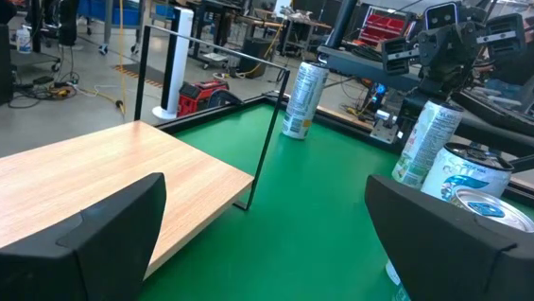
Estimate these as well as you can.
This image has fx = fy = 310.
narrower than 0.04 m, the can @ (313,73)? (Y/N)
N

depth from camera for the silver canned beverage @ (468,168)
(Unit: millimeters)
270 mm

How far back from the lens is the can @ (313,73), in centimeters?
57.3 cm

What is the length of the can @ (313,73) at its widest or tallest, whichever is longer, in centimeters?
15.2 cm

